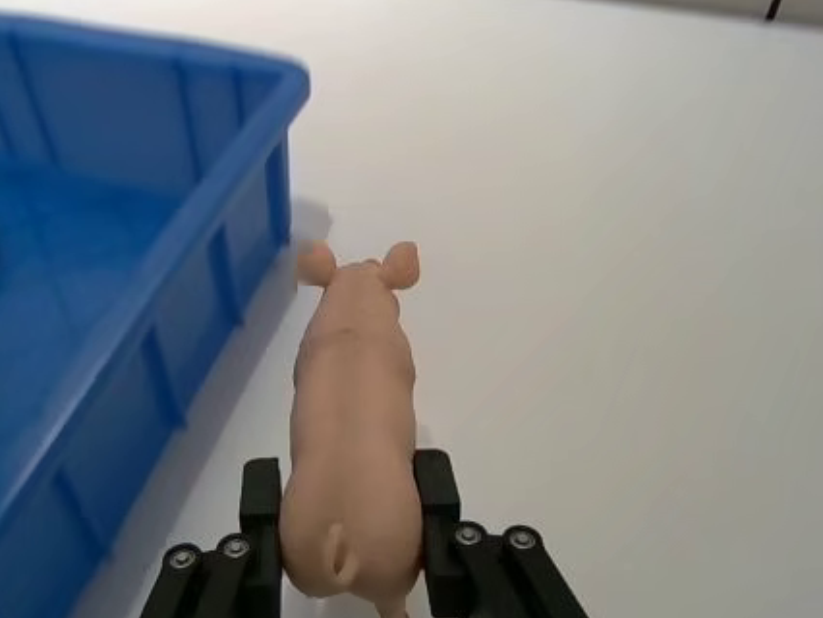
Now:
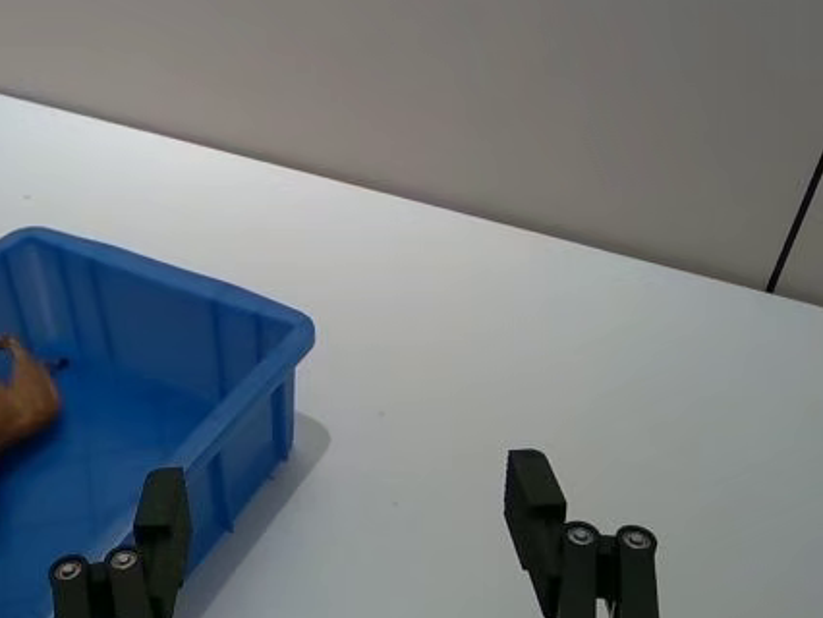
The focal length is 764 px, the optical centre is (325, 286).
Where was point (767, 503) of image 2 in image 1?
[819, 223]
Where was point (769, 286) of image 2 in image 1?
[769, 14]
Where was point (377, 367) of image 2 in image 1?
[367, 141]
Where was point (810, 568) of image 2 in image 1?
out of view
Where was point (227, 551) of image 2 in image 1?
[239, 353]
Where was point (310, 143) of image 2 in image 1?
out of view
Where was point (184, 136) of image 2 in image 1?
out of view
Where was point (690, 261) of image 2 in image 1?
out of view
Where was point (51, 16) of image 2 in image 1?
out of view
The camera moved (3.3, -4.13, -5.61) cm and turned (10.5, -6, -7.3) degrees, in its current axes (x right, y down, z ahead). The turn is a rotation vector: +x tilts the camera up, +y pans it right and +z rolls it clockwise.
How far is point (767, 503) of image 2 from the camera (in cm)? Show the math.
Match in image 1: (819, 223)
Lens distortion: small
Corrected for the turn = (819, 223) rotated by (-10.5, 6, 7.3) degrees = (942, 438)
Disparity in x = 942 − 767 = 175 px
Pixels from centre = 942 − 325 = 617 px
Depth = (focal length × move right − pixels from centre × move ahead) ÷ disparity = (764 × 3.3 − 617 × (-5.61)) ÷ 175 = (2521.2 − (-3461.37)) ÷ 175 = 5982.57 ÷ 175 = 34.2 cm
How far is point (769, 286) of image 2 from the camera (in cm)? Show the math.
Match in image 1: (769, 14)
Lens distortion: small
Corrected for the turn = (769, 14) rotated by (-10.5, 6, 7.3) degrees = (885, 214)
Disparity in x = 885 − 769 = 116 px
Pixels from centre = 885 − 325 = 560 px
Depth = (focal length × move right − pixels from centre × move ahead) ÷ disparity = (764 × 3.3 − 560 × (-5.61)) ÷ 116 = (2521.2 − (-3141.6)) ÷ 116 = 5662.8 ÷ 116 = 48.8 cm
